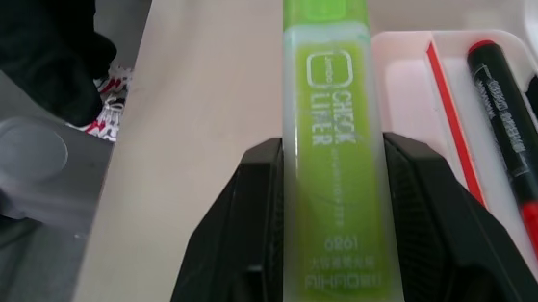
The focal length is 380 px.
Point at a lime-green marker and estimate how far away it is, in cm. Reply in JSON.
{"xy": [343, 290], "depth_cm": 7.7}
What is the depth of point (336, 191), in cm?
8.3
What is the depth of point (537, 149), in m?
0.16
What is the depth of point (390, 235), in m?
0.08
